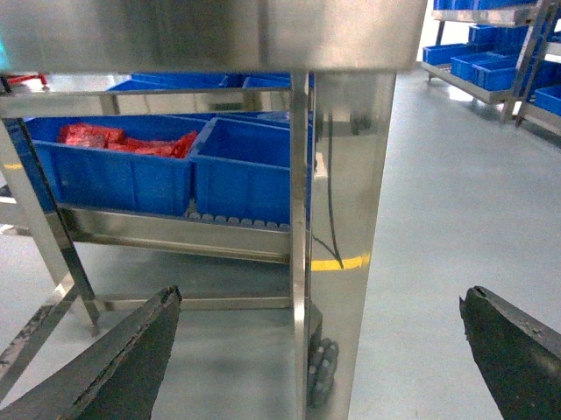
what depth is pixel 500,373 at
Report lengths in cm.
Approximately 8.4 cm.

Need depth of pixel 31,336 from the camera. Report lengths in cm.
It's about 72.4 cm away.

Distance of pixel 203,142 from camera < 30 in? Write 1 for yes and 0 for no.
0

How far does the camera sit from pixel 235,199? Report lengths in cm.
The depth is 94.5 cm.

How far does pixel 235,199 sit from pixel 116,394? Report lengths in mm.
Looks like 881 mm.

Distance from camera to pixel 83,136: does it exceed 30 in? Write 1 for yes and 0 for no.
1

